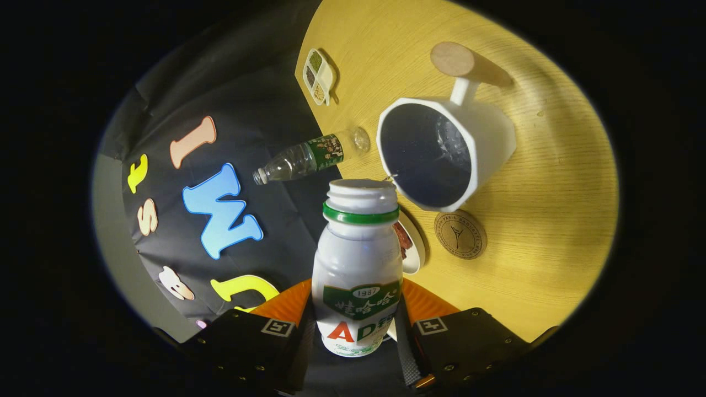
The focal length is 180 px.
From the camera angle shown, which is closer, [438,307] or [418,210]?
[438,307]

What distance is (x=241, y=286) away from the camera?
0.539m

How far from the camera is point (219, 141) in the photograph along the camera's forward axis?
0.528 meters

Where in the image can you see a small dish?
(411, 242)

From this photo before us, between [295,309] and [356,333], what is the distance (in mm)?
46

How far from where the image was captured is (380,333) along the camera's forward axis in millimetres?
107

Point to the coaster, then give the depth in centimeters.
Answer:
[460, 234], 23.4 centimeters

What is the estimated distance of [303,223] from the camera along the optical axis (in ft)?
2.022

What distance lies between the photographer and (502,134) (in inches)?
3.51

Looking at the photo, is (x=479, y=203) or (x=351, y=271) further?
(x=479, y=203)

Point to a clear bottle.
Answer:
[309, 157]

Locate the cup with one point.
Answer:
[447, 151]

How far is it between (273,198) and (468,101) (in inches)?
25.03

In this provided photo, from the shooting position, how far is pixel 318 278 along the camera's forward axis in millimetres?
96

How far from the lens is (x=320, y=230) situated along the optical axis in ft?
2.064

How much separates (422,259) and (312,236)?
0.409 m

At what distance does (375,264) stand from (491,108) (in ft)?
0.498

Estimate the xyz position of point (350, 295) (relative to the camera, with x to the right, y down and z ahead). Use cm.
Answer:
(-0.4, 5.6, 8.7)

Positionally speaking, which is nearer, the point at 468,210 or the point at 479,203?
the point at 479,203

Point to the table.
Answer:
[551,220]

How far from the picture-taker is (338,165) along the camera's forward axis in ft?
1.697

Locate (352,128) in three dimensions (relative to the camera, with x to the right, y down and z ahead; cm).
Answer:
(-1.3, -18.2, 33.9)

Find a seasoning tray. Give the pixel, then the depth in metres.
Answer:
(320, 77), 0.298 metres
